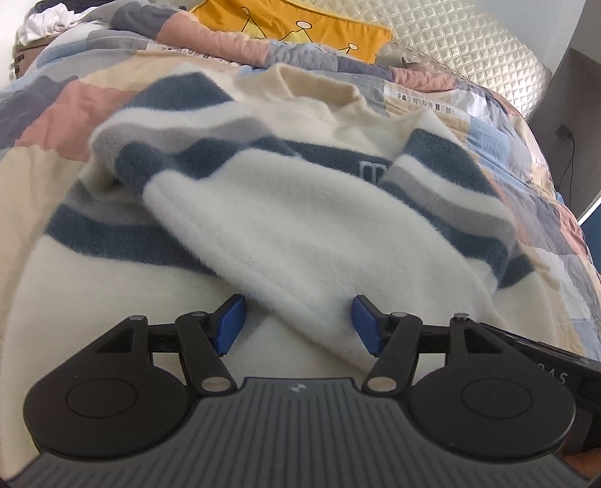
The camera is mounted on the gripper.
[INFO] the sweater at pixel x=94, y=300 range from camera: 5 inches.
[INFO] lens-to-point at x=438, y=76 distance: 26 inches.
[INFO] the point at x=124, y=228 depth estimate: 6 inches.
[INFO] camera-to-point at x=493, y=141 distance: 23 inches.
